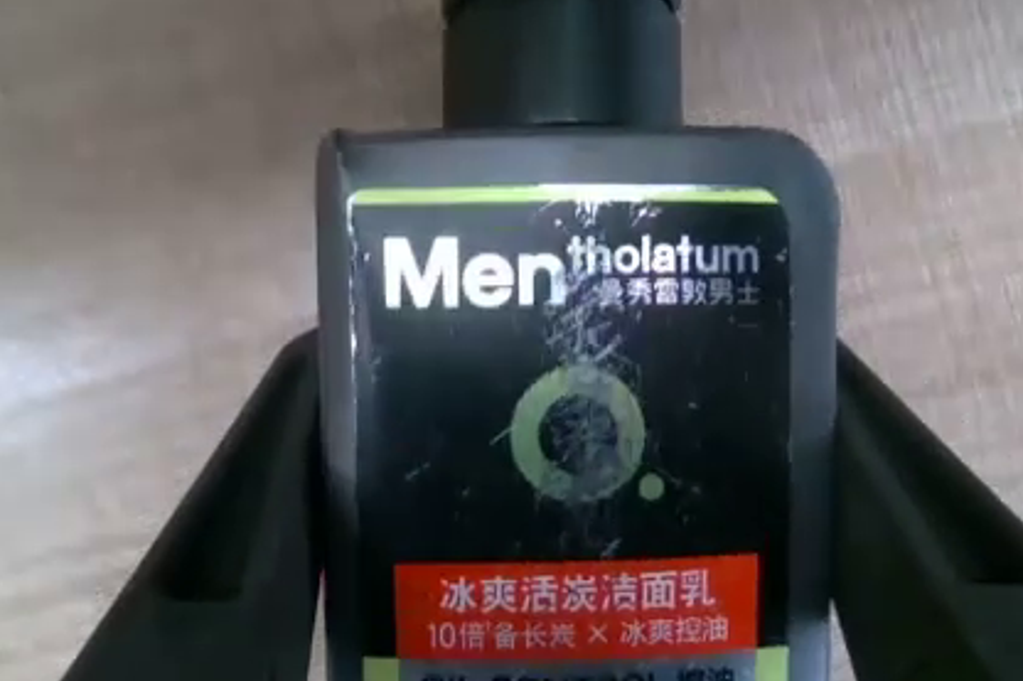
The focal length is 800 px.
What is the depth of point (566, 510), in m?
0.10
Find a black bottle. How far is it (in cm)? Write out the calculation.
Location: (579, 247)
Opposite edges: (323, 381), (834, 373)
Span in the image = √((834 - 323)² + (381 - 373)²) = 511 px
True span ≈ 6.1 cm
Distance from the camera = focal length × true span / span in the image = 800 × 6.1 / 511 = 9.5 cm
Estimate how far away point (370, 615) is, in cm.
9.5
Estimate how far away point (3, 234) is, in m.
0.14
